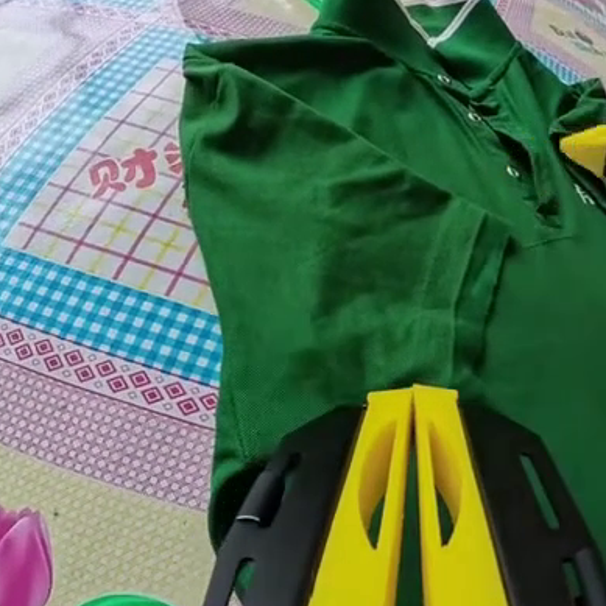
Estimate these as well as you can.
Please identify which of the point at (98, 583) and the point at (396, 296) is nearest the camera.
point at (98, 583)
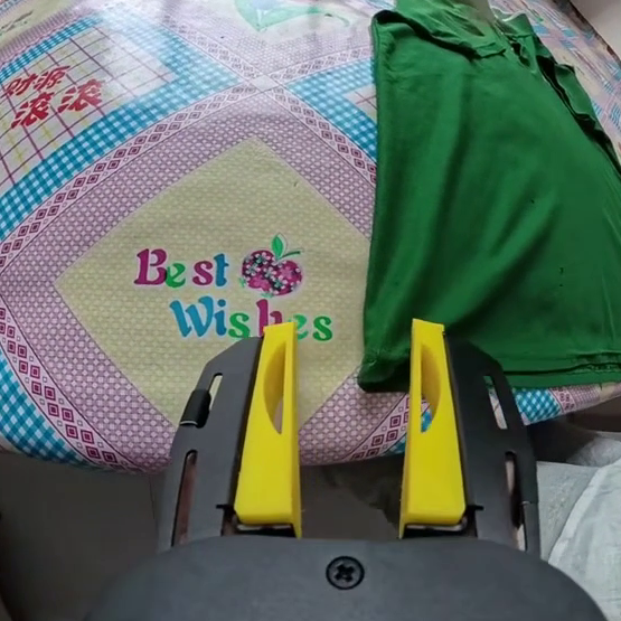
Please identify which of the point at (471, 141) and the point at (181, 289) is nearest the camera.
point at (181, 289)
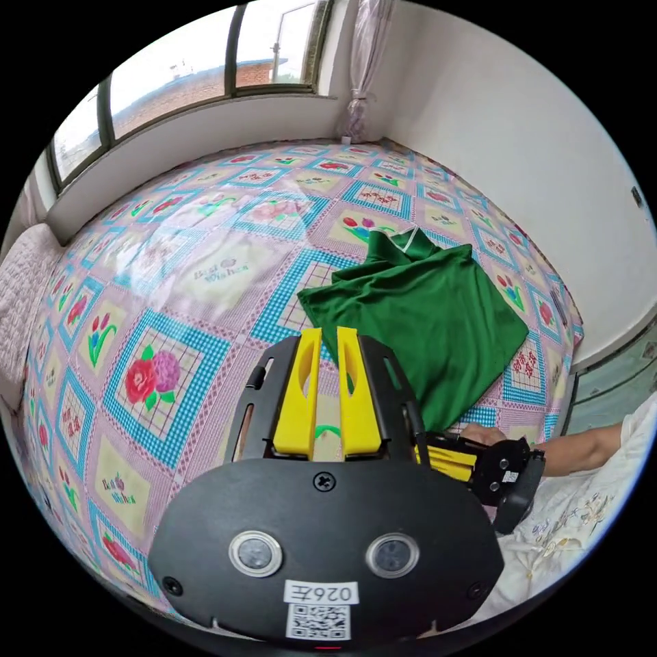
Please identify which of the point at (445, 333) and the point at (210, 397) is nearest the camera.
point at (210, 397)
